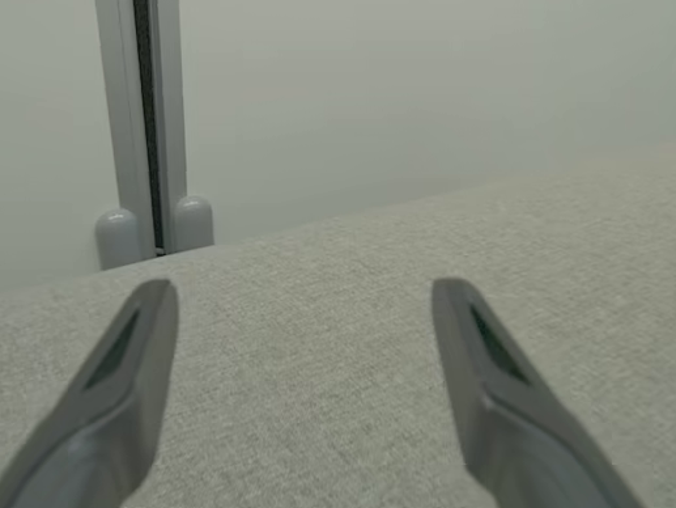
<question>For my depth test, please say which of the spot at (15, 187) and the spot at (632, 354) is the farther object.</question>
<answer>spot at (15, 187)</answer>
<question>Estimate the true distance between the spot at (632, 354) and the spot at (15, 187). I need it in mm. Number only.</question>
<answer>501</answer>
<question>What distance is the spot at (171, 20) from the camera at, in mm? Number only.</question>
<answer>546</answer>
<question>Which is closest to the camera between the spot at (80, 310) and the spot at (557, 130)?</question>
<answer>spot at (80, 310)</answer>
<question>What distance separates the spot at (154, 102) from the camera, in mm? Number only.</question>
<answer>585</answer>
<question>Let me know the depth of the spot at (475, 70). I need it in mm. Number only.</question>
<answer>743</answer>
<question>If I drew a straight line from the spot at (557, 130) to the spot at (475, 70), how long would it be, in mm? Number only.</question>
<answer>187</answer>
